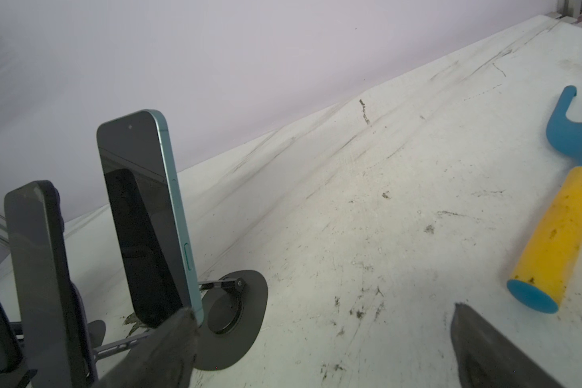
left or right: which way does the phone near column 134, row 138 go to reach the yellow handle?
right
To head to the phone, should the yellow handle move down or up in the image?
up
